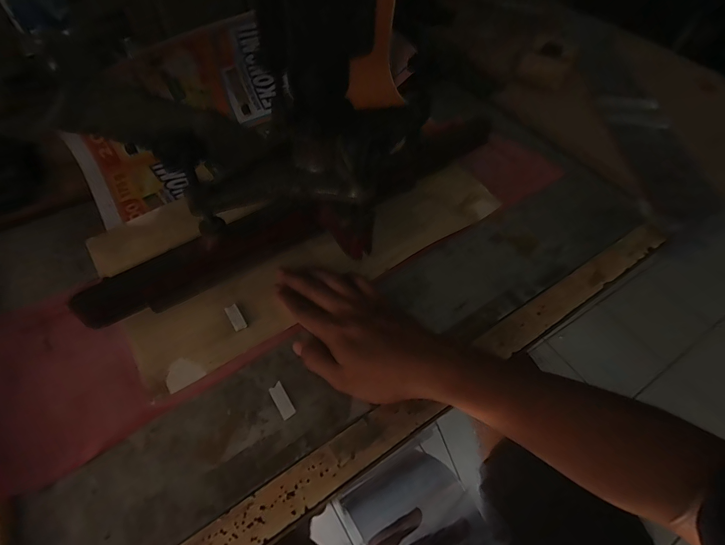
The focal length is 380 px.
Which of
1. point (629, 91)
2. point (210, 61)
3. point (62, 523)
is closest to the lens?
point (62, 523)

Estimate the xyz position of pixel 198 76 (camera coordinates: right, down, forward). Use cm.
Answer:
(-21.4, -25.6, 50.1)

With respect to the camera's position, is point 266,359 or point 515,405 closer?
point 515,405

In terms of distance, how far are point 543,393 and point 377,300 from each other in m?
0.17

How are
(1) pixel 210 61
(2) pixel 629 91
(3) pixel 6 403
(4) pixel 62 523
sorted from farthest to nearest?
1. (2) pixel 629 91
2. (1) pixel 210 61
3. (3) pixel 6 403
4. (4) pixel 62 523

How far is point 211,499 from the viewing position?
0.960 ft

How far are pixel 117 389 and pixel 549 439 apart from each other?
375 millimetres

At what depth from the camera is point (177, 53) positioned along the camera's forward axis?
0.44 m

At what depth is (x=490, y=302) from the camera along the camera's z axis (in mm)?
407

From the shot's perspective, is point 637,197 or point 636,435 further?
point 637,197

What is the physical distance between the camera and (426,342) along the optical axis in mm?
325

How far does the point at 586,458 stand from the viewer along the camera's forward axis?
31.8 cm

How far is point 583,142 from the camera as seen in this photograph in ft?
1.82

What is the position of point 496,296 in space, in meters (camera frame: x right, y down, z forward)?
(0.144, 0.026, 0.411)

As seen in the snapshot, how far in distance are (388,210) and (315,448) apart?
279 millimetres

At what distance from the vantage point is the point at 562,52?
0.68 meters

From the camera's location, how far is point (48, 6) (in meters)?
0.46

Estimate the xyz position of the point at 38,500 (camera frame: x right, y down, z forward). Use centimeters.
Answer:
(-24.0, 16.9, 28.4)

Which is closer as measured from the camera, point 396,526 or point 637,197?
point 396,526

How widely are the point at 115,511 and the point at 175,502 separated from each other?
42mm

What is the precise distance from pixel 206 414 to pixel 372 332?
158 millimetres

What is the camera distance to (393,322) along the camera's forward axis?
33.8cm

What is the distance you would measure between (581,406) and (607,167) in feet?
1.20
